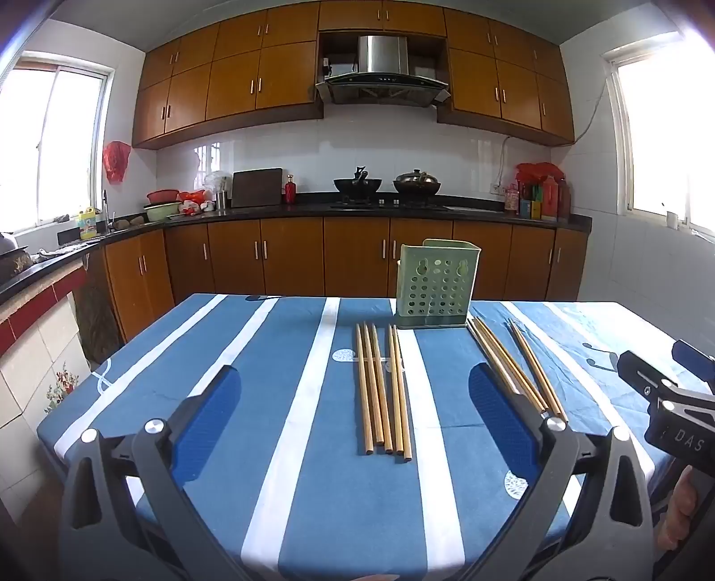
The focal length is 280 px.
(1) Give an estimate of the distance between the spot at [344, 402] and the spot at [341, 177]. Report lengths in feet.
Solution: 6 ft.
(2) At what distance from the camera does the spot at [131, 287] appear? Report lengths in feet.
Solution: 4 ft.
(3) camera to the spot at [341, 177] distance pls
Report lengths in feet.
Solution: 6 ft.
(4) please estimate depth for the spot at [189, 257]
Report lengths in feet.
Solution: 5 ft.
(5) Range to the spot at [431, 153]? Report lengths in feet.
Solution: 6 ft.
